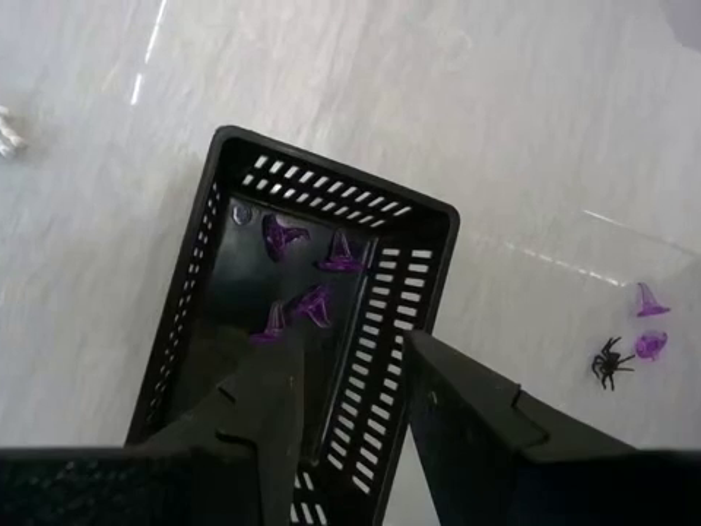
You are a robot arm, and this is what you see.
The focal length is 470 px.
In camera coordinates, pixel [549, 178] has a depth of 0.302 m.
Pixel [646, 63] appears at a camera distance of 0.328 m.
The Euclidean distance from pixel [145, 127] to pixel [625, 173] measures 0.298 m.
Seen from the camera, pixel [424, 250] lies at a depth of 0.225 m.
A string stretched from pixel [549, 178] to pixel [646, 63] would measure 0.112 m.
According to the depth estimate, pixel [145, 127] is 0.214 m from the camera.
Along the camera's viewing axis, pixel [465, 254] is 0.281 m out.
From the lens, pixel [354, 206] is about 0.224 m away.
